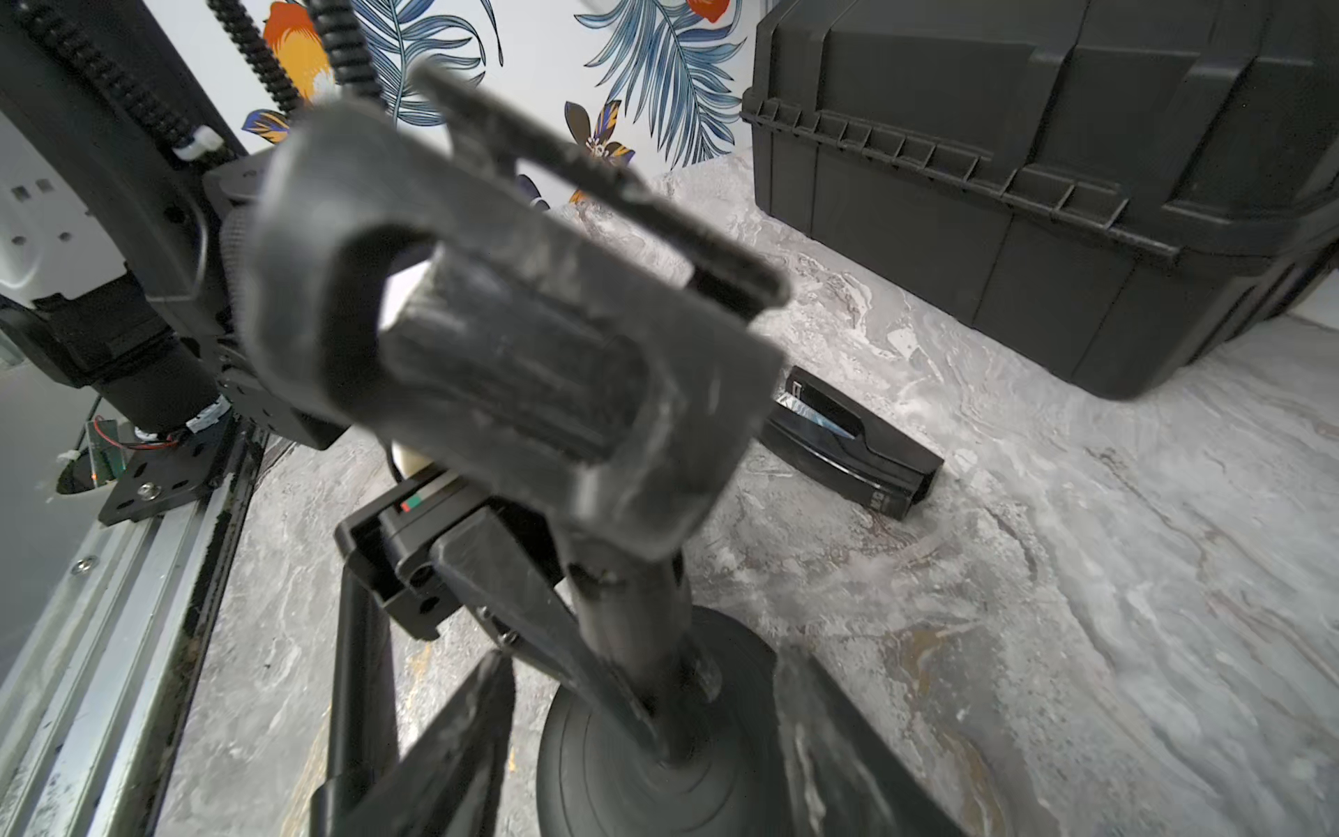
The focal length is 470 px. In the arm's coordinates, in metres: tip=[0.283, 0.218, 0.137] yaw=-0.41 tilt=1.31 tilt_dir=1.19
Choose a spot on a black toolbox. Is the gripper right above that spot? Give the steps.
Black toolbox: at (1076, 164)
Spot straight below the gripper: (684, 820)
Offset right in the image ≈ 0.233 m
Offset up in the image ≈ 0.239 m
Image right, in the arm's axes = (cos(yaw), sin(yaw)) = (cos(-0.41), sin(-0.41)) = (0.917, -0.399)
Image up, in the arm's axes = (-sin(yaw), cos(yaw)) = (0.399, 0.917)
Move = offset right * image right + offset up * image up = 0.233 * (0.917, -0.399) + 0.239 * (0.399, 0.917) = (0.309, 0.126) m
Goal = tip + move = (0.283, 0.218) + (0.309, 0.126) = (0.592, 0.344) m
Length of the move = sqrt(0.309^2 + 0.126^2) = 0.334 m
Lined up (within 0.02 m)? 0.334 >= 0.02, so no
